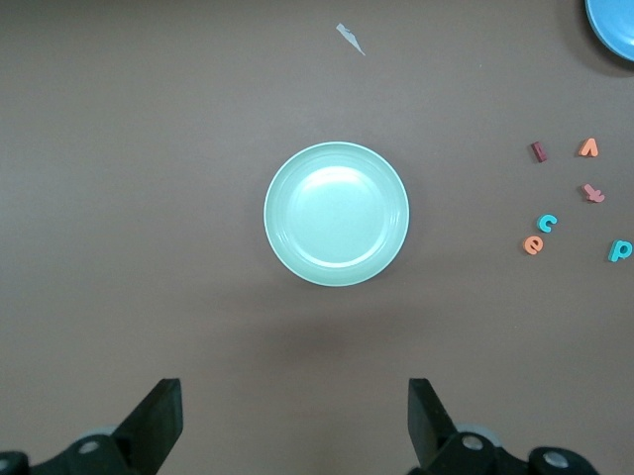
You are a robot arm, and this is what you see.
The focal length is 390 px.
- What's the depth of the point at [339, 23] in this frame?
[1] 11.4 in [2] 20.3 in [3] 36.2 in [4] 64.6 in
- 2
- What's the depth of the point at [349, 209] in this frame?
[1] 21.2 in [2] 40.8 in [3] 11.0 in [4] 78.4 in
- 1
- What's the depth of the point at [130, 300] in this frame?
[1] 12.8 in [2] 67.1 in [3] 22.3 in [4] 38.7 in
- 3
